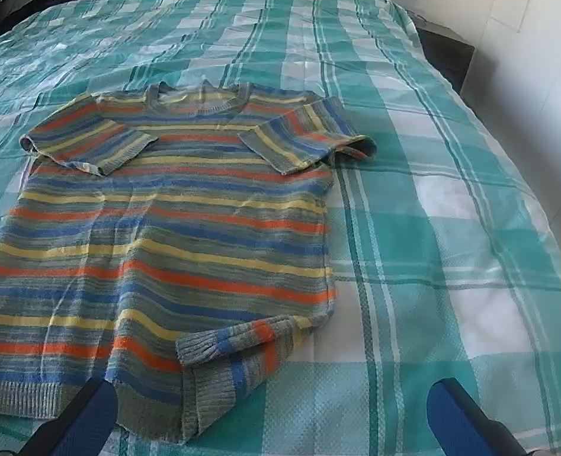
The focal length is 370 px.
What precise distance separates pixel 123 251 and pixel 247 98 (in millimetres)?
325

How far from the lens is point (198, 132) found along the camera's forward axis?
46.9 centimetres

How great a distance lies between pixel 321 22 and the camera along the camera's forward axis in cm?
107.5

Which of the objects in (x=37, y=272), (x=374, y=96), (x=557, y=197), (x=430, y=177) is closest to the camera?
(x=37, y=272)

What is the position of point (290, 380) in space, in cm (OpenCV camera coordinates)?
(0.8, 10.9, 24.7)

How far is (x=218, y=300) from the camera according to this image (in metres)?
0.287

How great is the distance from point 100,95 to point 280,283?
476 millimetres

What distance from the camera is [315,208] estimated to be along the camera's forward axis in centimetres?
37.6

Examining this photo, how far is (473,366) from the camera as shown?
264 millimetres

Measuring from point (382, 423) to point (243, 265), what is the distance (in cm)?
17.4

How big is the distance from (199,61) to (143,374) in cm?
60.0

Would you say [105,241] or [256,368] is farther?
[105,241]

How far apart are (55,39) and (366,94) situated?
1.045 m

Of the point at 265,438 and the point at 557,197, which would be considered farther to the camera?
the point at 557,197

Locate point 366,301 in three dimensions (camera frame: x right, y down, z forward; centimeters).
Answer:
(7.4, 6.2, 30.3)

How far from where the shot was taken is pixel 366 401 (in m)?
0.241

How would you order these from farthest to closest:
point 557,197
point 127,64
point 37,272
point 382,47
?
point 557,197 > point 382,47 > point 127,64 > point 37,272

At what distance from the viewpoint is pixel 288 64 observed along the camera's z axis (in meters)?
0.670

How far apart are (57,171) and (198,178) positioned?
19.0cm

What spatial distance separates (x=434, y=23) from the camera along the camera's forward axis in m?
1.590

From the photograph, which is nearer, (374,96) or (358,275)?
(358,275)

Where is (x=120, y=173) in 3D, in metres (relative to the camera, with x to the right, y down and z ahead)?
(-0.189, -0.070, 0.404)

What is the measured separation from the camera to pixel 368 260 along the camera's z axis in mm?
340
